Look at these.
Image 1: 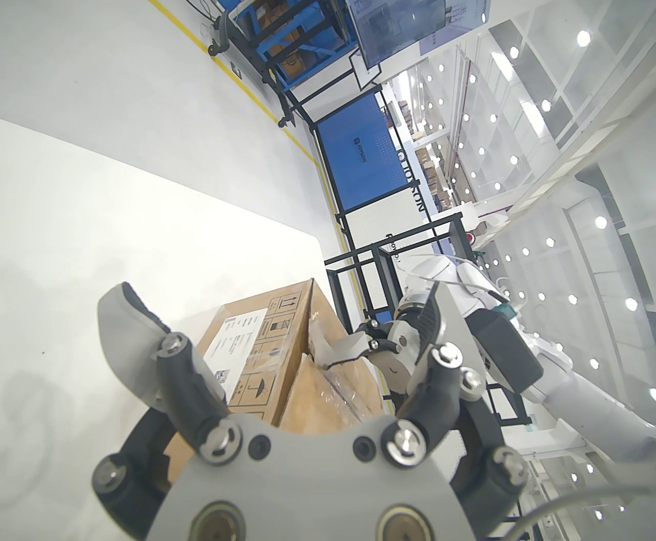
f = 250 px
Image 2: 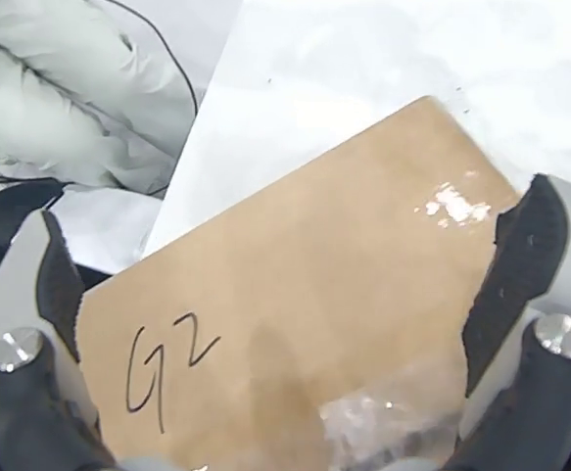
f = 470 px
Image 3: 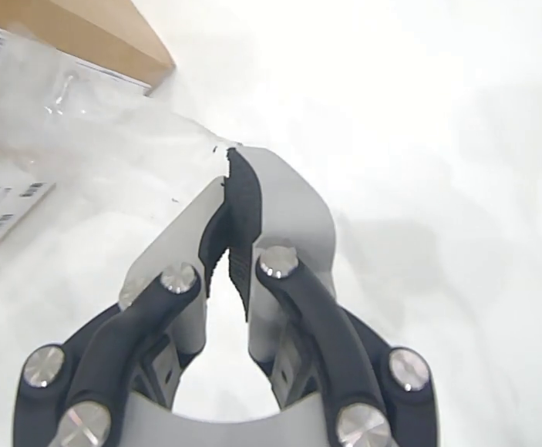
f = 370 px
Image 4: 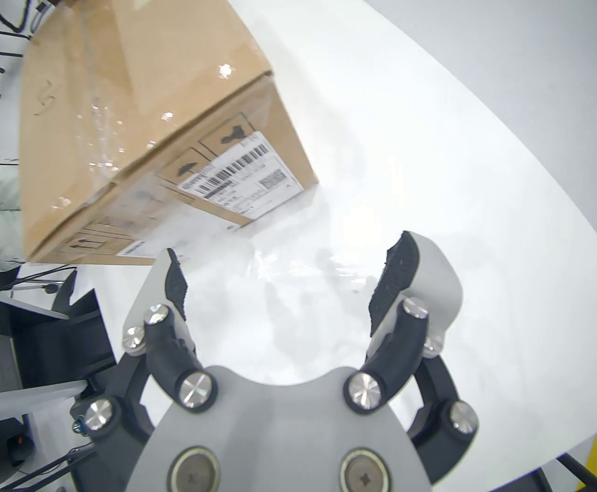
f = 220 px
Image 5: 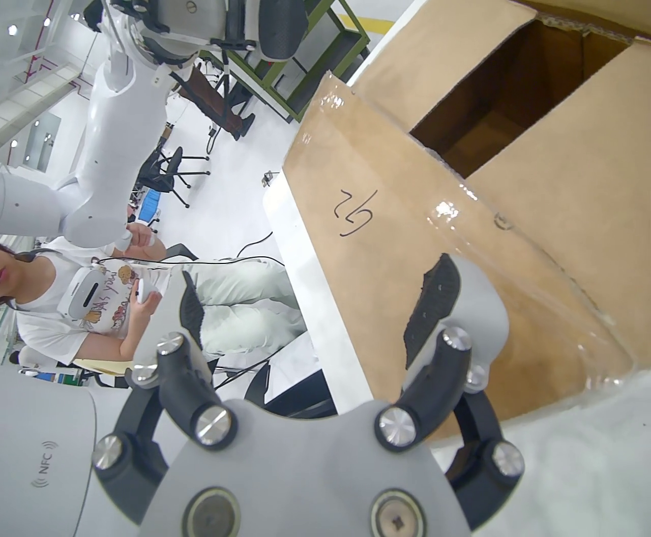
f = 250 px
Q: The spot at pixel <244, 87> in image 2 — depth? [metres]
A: Looks like 0.45 m.
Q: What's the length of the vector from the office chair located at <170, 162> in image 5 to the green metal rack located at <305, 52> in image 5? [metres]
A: I'd say 2.24 m.
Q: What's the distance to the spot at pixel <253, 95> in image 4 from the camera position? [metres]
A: Looks like 0.12 m.
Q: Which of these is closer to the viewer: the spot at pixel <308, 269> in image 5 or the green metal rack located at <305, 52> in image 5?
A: The spot at pixel <308, 269> in image 5, it seems.
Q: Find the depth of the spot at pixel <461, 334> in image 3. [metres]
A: Close to 0.19 m.
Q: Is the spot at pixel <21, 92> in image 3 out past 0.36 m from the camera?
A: No.
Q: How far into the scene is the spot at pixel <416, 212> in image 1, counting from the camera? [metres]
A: Close to 2.92 m.
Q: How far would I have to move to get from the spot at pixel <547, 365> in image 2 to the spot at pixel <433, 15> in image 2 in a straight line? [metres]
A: Estimated: 0.40 m.
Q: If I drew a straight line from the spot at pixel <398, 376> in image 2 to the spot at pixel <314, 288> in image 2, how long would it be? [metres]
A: About 0.04 m apart.
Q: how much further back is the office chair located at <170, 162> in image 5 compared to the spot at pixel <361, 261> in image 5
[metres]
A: It's 2.75 m farther away.
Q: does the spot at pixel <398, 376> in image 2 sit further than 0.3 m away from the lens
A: No.
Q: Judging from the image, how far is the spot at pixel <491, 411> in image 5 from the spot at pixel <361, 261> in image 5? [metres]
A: About 0.12 m apart.
